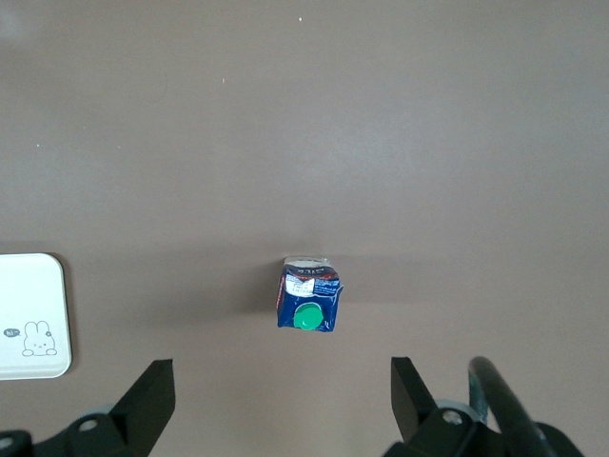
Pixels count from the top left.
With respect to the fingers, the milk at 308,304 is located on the right.
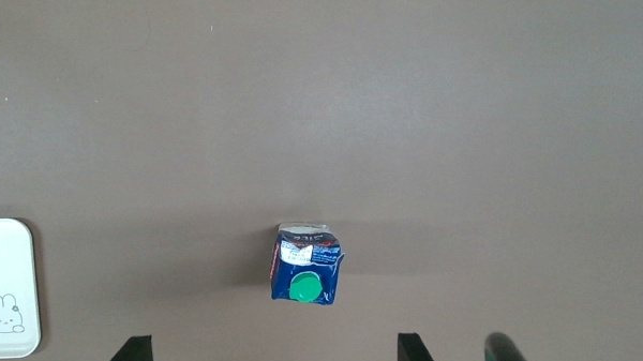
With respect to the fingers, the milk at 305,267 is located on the right.
